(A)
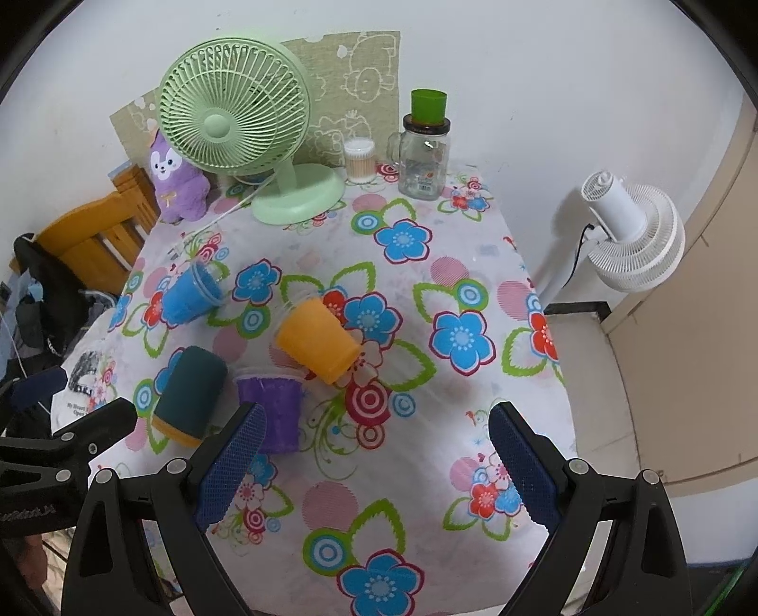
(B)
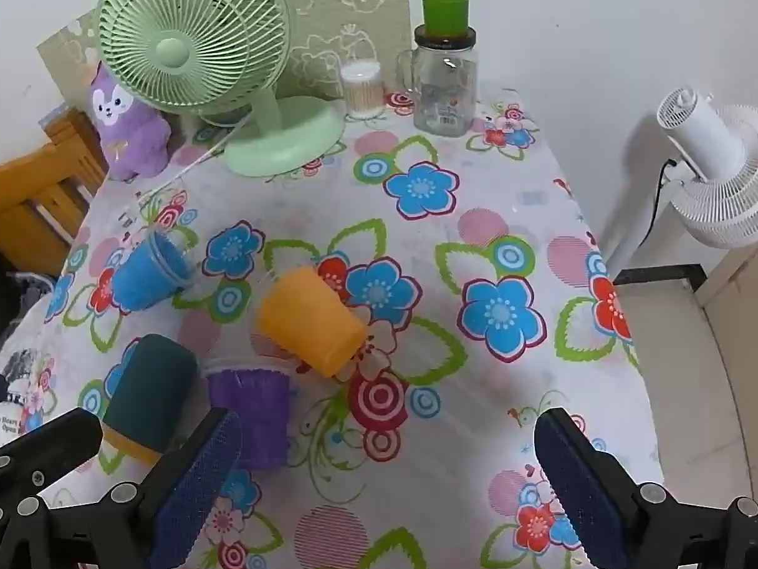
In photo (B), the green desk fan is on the left.
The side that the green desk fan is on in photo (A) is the left.
